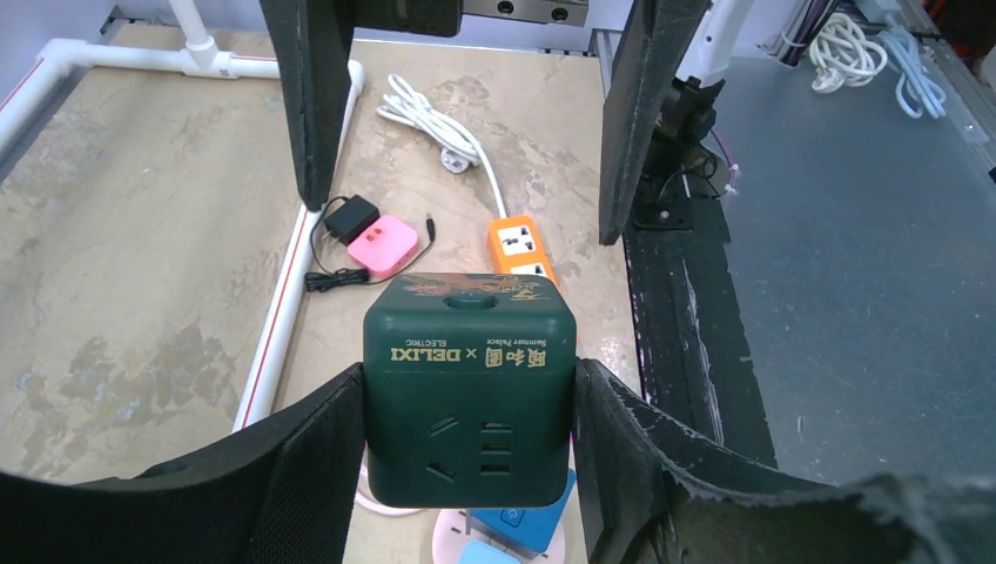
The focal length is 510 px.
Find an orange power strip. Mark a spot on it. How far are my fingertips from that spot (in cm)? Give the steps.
Where the fingertips would meet: at (478, 369), depth ~ 14.8 cm
Orange power strip: at (517, 249), depth ~ 52.1 cm
Forward = object depth - fingertip depth = 52.1 - 14.8 = 37.3 cm
Right of the fingertips ~ 2.0 cm
Down from the fingertips ~ -6.2 cm
Straight-line distance = sqrt(forward**2 + right**2 + down**2) = sqrt(37.3**2 + 2.0**2 + (-6.2)**2) = 37.9 cm
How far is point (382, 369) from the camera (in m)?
0.13
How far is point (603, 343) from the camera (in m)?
0.51
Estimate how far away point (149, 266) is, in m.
0.52
